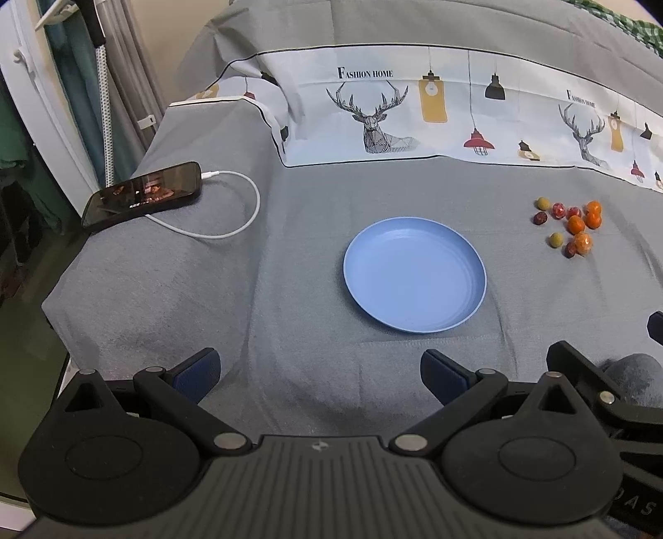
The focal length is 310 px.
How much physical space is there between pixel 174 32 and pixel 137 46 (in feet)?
0.435

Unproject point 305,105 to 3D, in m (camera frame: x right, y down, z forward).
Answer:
(-0.040, -0.387, 0.617)

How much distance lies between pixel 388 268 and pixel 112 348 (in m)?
0.356

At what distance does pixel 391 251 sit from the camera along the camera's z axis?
1.460ft

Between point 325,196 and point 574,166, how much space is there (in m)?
0.641

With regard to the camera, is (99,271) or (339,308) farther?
(339,308)

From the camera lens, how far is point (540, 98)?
537mm

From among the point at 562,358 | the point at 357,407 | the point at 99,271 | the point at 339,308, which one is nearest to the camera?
the point at 562,358

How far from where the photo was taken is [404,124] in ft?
2.067

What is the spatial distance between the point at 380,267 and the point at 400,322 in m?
0.091

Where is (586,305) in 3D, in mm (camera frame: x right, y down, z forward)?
(410, 43, 346)

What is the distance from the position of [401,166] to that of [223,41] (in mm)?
531

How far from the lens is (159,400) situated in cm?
7.3

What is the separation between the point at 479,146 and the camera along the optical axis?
23.72 inches

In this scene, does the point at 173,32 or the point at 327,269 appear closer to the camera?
the point at 327,269

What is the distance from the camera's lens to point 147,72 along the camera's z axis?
0.728m

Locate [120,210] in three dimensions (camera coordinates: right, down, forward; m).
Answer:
(-0.241, -0.080, 0.303)

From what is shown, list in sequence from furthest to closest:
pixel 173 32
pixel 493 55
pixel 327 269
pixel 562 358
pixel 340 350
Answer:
pixel 173 32
pixel 493 55
pixel 327 269
pixel 340 350
pixel 562 358

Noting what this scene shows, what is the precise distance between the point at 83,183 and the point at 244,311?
3.005 ft

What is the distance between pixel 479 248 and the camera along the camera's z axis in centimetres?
44.0

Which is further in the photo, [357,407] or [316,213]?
[316,213]

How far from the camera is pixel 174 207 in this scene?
32.1 centimetres

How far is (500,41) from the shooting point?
47.8 centimetres
